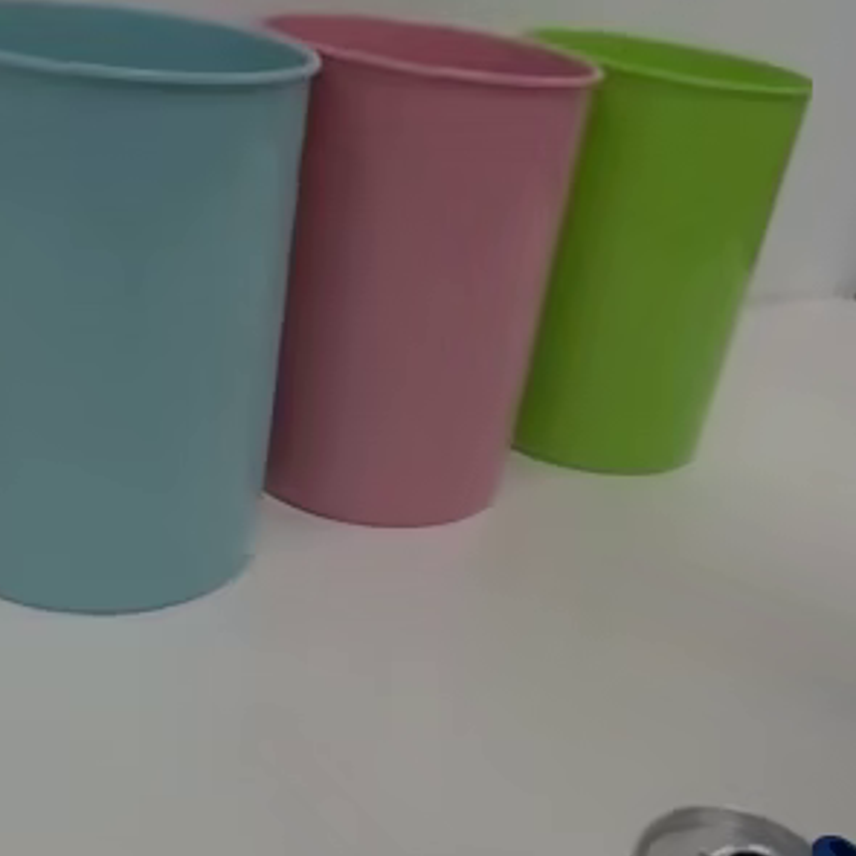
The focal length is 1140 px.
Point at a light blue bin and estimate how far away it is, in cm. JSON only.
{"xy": [103, 253], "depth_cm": 40.6}
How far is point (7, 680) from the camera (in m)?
0.450
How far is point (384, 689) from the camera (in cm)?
47.4
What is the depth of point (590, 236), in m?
0.604
